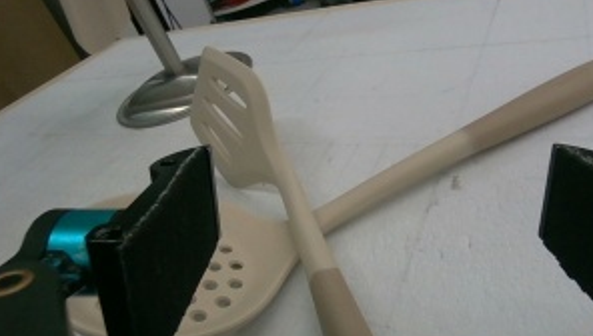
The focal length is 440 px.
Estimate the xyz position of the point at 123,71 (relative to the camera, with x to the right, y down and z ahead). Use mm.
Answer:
(-231, -131, 601)

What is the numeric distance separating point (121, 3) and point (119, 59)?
0.267 m

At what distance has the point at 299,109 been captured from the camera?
34.8 cm

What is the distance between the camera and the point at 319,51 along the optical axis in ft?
1.424

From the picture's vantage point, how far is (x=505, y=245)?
0.186 m

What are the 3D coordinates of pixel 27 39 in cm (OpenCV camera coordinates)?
(-116.5, -56.4, 197.0)

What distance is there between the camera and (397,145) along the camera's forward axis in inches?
10.58

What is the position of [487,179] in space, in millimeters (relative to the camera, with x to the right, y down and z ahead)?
(100, 6, 220)

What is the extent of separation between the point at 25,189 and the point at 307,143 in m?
0.261

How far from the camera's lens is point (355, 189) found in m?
0.226

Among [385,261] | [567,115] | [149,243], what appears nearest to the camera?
[149,243]

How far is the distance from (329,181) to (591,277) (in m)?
0.187

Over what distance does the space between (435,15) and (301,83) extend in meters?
0.153

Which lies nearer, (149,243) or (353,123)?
(149,243)

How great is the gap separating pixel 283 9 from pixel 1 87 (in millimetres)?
1825

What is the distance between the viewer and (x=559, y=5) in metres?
0.345

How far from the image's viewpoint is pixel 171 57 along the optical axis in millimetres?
445

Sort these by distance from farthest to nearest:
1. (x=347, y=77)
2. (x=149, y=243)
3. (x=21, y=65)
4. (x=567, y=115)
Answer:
1. (x=21, y=65)
2. (x=347, y=77)
3. (x=567, y=115)
4. (x=149, y=243)

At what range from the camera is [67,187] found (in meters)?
0.372

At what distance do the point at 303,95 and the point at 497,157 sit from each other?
0.181 m

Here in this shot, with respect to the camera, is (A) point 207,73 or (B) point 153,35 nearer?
(A) point 207,73

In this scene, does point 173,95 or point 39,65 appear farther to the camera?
point 39,65

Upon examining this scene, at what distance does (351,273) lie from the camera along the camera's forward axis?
0.204 m
